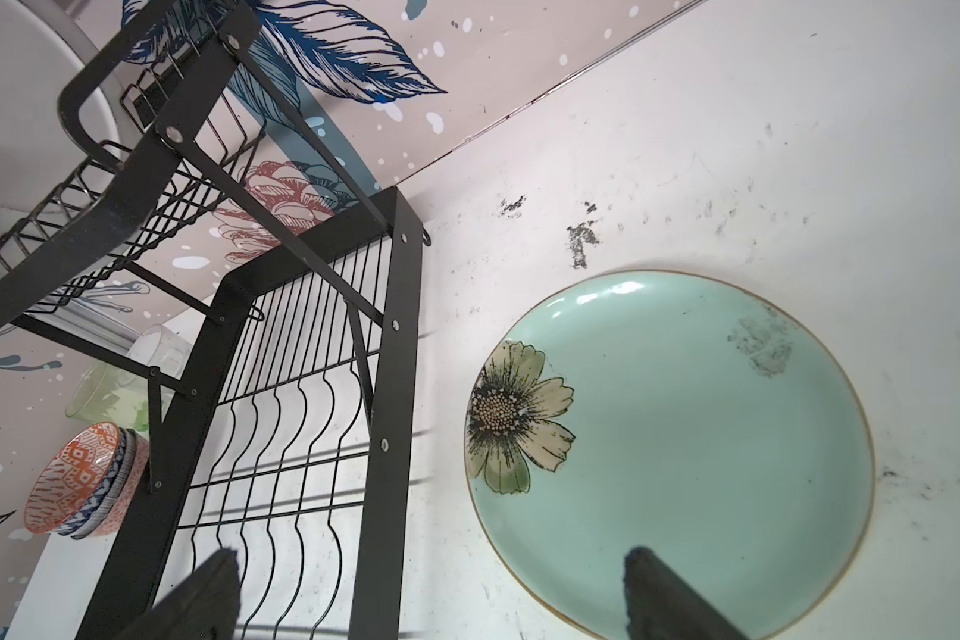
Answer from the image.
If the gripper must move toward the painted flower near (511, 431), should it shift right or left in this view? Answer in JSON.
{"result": "right"}
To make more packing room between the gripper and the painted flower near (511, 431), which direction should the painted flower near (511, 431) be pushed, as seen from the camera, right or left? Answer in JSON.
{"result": "right"}
